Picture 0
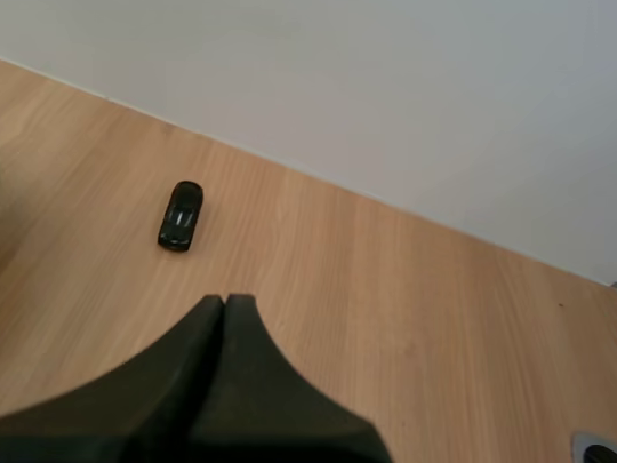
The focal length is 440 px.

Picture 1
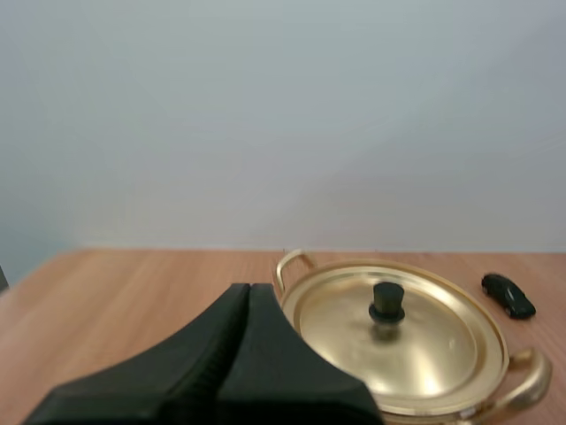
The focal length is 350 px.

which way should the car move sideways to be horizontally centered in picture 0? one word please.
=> right
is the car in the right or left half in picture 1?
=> right
